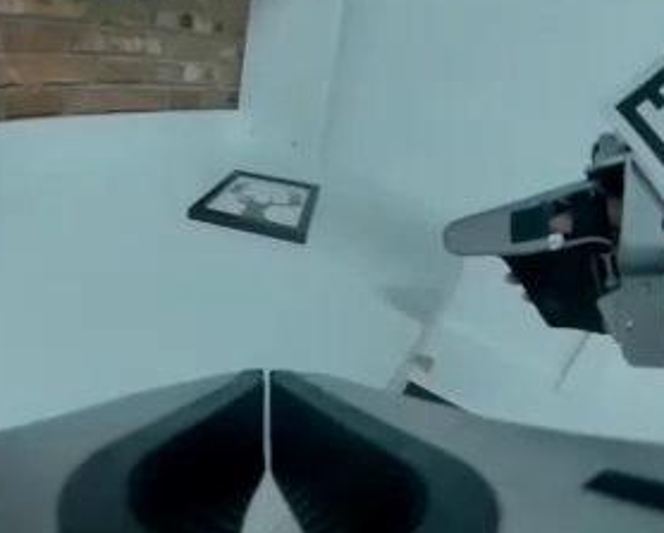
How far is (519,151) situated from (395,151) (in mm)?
296

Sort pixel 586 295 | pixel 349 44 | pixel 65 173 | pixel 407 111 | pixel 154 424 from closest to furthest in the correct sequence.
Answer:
pixel 154 424, pixel 586 295, pixel 65 173, pixel 349 44, pixel 407 111

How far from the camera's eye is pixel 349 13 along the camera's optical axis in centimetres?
64.8

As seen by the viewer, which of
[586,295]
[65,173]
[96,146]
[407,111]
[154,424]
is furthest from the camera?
[407,111]

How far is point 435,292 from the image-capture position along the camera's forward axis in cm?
39.4

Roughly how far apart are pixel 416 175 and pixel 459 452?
33.88 inches

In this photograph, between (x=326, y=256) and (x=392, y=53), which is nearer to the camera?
(x=326, y=256)

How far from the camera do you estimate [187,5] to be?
61.6 centimetres

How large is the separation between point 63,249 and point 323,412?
33.7 centimetres

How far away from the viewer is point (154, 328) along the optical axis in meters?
0.253

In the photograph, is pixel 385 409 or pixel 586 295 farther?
pixel 586 295

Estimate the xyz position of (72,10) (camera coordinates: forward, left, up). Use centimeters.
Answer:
(42.5, 44.6, 43.8)

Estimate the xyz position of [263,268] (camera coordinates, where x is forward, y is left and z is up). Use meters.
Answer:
(0.362, 0.068, -0.003)

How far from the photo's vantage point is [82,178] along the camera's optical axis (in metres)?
0.449

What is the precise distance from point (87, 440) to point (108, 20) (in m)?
0.747

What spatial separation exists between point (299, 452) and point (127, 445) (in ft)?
0.171

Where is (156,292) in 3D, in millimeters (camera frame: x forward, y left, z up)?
(288, 149, -26)

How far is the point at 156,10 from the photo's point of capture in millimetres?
561

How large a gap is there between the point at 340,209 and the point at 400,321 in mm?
260

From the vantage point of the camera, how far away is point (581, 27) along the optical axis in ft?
2.058

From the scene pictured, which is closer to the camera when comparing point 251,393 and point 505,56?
point 251,393

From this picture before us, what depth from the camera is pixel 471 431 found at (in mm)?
78

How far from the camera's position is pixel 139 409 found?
79 millimetres
